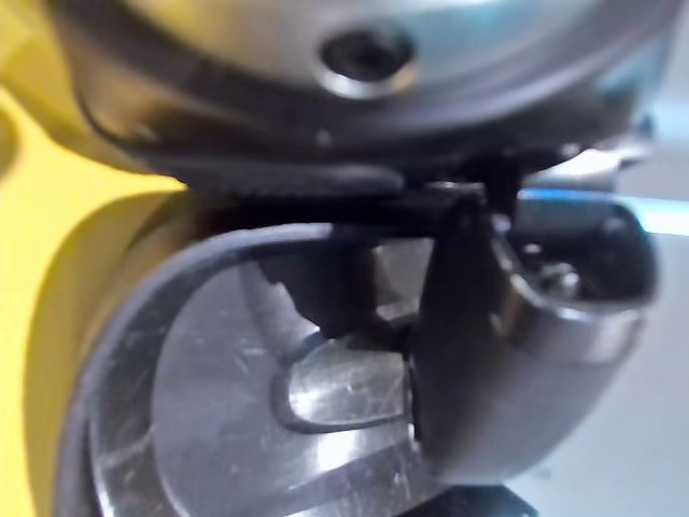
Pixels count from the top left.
Answer this for the image: the shell at (248, 432) closer to the camera than the spot at (444, 266)? True or false?
False.
Answer this for the image: the spot at (98, 365) closer to the camera than the spot at (284, 390)? True or false?
True.
Answer this for the image: the spot at (405, 467) closer to the camera than the spot at (296, 224)? True or false?
False.
What is the depth value of the spot at (178, 298)? No need to be exact.
Approximately 75 mm.
I'm wondering how far the shell at (248, 432) is from the spot at (178, 298). No need to be exact.
Straight line: 44 mm.
Looking at this photo, what's the depth of the spot at (58, 70)? No need to be exact.
Around 63 mm.
how far apart the spot at (284, 390) and the spot at (58, 70)
No need to be exact.
That's roughly 90 mm.
